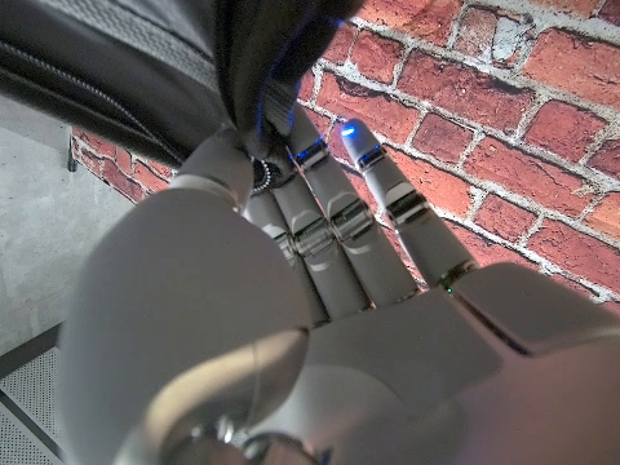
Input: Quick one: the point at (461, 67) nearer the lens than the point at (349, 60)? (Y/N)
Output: Y
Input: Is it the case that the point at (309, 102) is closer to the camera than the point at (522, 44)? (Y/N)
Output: N
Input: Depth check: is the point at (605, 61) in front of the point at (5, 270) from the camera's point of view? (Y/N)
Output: Y
